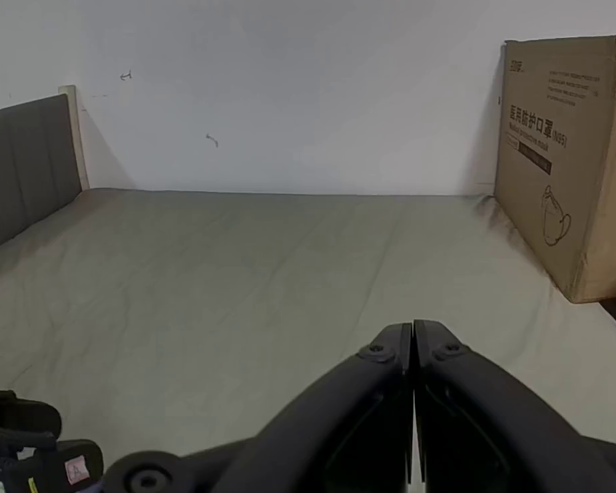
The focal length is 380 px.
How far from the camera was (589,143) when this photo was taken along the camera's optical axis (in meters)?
0.508

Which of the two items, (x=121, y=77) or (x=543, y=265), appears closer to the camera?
(x=543, y=265)

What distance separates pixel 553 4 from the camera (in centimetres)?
79.1

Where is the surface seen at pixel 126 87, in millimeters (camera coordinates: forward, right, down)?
(1190, -673, -502)

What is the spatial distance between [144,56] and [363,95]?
0.768 m

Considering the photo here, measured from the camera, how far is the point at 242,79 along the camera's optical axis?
3.625 feet

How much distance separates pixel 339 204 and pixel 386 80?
1.301ft

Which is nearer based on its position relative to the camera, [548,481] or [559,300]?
[548,481]

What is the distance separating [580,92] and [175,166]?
1232 millimetres

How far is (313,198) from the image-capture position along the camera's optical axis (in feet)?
3.850

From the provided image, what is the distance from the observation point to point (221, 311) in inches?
27.51

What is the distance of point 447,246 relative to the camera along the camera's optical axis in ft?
2.780

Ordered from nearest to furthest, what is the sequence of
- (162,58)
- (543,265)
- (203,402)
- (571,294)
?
1. (203,402)
2. (571,294)
3. (543,265)
4. (162,58)

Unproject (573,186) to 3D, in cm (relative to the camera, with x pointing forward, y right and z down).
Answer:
(58.3, 49.4, -9.6)

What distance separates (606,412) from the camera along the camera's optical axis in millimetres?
379

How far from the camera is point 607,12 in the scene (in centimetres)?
74.7

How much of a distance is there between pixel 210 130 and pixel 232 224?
1.228 feet

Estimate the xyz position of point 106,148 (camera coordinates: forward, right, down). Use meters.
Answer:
(1.314, -0.781, -0.315)

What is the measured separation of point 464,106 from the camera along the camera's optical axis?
1016 mm

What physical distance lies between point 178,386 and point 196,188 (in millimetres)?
886

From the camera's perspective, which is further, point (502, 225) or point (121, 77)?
point (121, 77)

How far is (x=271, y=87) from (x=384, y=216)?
524 mm

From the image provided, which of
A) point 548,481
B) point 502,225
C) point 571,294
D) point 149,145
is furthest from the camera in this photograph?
point 149,145
